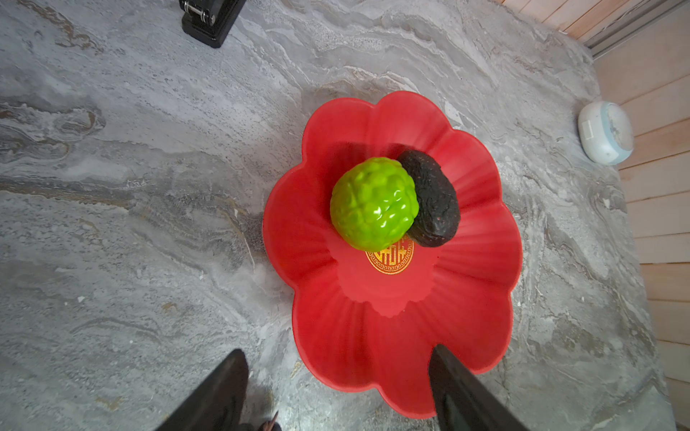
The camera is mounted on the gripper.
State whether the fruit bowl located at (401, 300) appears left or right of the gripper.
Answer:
Right, no doubt.
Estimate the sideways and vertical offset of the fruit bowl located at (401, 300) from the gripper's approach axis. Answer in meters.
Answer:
Go 0.066 meters to the right and 0.090 meters down.
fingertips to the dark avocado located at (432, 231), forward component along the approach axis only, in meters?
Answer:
0.126 meters forward.
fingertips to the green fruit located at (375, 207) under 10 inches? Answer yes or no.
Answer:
yes
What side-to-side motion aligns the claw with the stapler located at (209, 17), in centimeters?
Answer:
Roughly 10.2 centimeters to the left.
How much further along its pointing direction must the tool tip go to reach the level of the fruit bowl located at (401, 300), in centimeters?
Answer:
12.5 centimeters in the pointing direction.
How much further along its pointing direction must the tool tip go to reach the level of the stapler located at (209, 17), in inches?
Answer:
Around 7.3 inches forward.
